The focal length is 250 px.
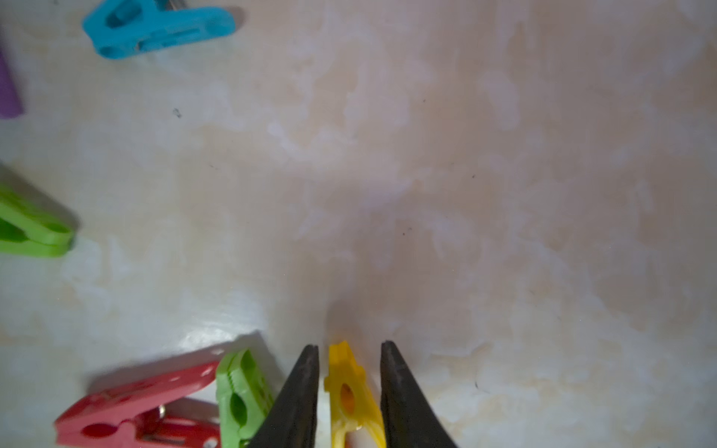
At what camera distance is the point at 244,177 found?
0.338 feet

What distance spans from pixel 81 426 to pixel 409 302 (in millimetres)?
131

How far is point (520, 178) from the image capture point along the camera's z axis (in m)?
0.114

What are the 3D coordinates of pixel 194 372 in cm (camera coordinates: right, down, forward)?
(-6.3, 5.7, 10.0)

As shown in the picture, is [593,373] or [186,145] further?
[593,373]

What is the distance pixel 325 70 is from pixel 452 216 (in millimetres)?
79

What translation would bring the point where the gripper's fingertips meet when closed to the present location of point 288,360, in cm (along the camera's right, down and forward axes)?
(-2.8, 0.6, 1.3)

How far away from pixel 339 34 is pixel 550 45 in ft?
0.313

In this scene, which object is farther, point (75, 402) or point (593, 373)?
point (593, 373)

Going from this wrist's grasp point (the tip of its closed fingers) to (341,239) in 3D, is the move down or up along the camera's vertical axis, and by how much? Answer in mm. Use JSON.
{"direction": "up", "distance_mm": 43}

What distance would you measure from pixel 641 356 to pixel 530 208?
0.301ft

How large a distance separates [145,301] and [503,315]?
0.508 feet

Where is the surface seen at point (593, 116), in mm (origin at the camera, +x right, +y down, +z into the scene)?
(112, -45, 116)

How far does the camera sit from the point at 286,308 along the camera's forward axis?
107 mm

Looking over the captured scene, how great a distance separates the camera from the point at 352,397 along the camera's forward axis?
0.310 feet

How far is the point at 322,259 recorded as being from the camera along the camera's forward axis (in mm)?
107

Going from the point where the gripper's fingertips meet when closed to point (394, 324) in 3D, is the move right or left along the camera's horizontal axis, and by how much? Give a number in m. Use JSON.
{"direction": "right", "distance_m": 0.018}

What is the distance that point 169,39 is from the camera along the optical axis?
0.309 ft

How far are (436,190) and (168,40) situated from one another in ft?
0.391

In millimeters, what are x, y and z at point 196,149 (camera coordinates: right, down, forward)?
(-62, -26, 101)

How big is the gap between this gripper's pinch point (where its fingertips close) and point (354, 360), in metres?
0.012

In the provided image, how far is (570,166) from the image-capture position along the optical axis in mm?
116

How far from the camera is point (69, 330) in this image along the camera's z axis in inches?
3.93

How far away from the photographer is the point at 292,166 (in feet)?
0.343
